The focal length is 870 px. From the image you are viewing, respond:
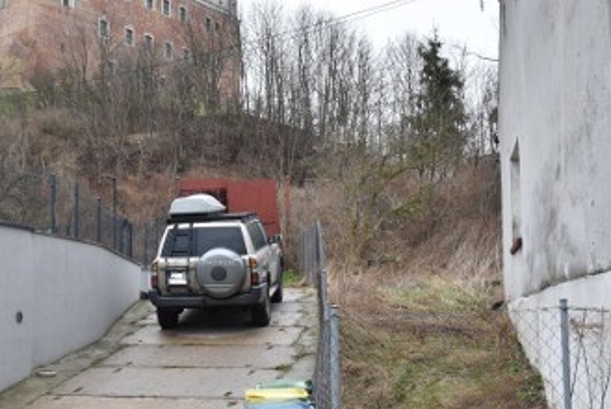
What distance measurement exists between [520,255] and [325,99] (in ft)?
103

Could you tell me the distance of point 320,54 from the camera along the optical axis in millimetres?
42529

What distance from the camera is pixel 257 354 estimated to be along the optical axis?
13.3 m

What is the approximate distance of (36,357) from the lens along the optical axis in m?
13.0

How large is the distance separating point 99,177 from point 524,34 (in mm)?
31516

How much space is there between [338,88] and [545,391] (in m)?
34.4

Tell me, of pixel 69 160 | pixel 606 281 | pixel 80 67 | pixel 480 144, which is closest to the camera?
pixel 606 281

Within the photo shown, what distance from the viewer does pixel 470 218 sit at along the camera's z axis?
80.2 feet

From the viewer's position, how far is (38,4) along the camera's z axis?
5778 cm

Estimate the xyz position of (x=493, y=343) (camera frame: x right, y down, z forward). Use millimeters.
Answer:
(2271, 1691, 10826)

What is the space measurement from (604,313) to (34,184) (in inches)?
434

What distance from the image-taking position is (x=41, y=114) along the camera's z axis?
142 feet

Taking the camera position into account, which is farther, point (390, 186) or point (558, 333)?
point (390, 186)

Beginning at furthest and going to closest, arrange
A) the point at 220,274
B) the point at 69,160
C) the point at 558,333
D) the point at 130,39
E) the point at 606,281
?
the point at 130,39 > the point at 69,160 > the point at 220,274 > the point at 558,333 > the point at 606,281

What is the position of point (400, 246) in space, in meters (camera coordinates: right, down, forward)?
(2.46, 1.11, 23.25)

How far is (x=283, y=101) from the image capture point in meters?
41.4

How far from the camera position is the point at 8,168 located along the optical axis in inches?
569

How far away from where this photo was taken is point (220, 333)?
49.7 ft

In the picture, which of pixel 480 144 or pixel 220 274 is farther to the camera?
pixel 480 144

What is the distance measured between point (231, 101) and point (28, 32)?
22.2 m

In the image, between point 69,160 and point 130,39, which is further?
point 130,39

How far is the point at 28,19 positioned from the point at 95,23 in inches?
225

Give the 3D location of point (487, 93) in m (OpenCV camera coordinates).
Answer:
(7.24, -4.40, 36.17)
